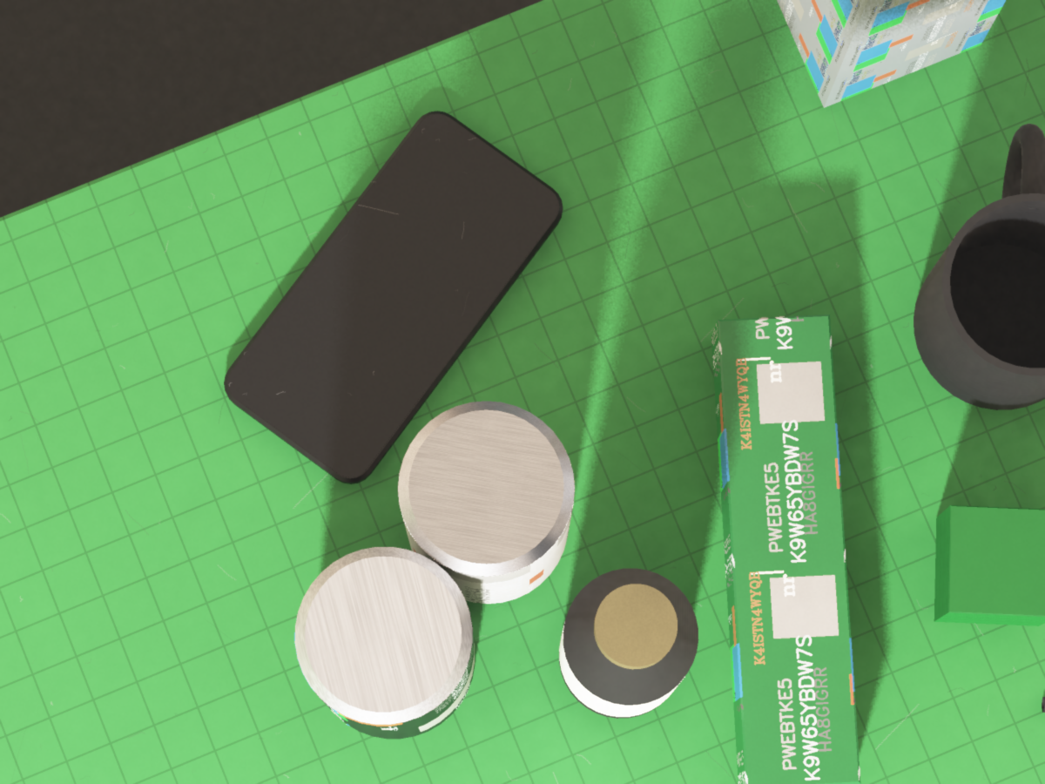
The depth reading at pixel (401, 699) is 1.17 m.
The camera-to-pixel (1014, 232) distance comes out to 1.30 m.
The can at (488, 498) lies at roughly 1.18 m from the camera.
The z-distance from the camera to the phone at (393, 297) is 1.31 m.
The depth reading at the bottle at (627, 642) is 1.15 m.
